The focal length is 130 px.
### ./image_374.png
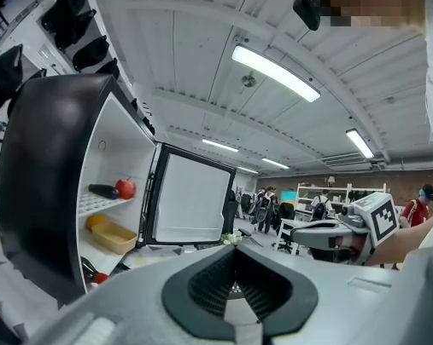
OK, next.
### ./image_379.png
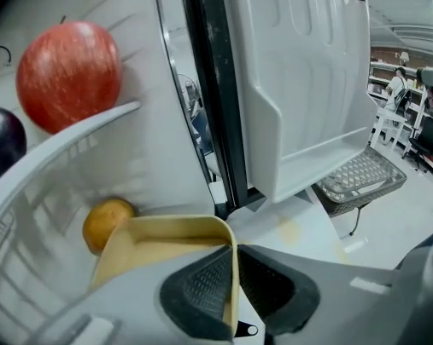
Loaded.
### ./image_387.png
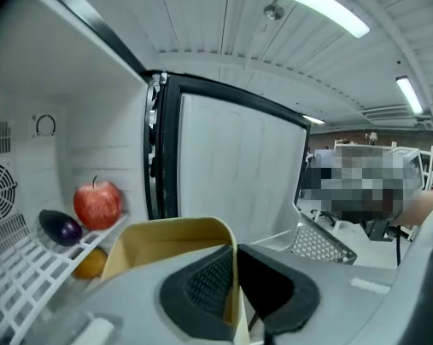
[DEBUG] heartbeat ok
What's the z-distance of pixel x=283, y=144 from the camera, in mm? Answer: roughly 317 millimeters
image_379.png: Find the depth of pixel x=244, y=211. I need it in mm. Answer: roughly 257 millimeters
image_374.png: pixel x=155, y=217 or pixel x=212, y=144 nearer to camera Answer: pixel x=155, y=217
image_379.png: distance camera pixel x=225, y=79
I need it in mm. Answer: roughly 108 millimeters
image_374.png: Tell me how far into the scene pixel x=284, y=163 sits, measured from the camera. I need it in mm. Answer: roughly 4382 millimeters
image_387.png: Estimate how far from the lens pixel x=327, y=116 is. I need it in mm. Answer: roughly 3264 millimeters
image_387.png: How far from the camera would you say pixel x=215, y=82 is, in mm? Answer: roughly 221 millimeters
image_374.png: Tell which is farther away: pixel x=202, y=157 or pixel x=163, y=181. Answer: pixel x=202, y=157
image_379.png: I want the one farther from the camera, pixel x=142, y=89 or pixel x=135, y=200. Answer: pixel x=135, y=200
